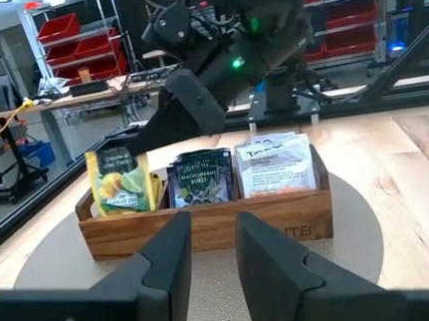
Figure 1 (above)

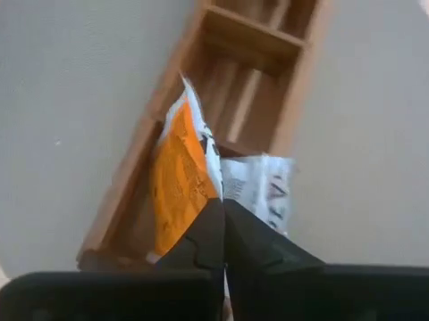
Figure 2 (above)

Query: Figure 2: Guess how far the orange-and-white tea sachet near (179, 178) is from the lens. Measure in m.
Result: 0.13
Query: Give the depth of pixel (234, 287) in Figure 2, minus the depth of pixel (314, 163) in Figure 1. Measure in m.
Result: -0.22
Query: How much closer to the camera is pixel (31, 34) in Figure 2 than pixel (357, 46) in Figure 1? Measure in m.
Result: 3.54
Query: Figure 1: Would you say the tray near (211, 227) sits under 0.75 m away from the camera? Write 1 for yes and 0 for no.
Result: 1
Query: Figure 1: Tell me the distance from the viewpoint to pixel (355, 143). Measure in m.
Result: 0.48
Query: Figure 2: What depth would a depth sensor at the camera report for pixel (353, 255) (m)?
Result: 0.21
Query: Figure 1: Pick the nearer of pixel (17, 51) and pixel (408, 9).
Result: pixel (408, 9)
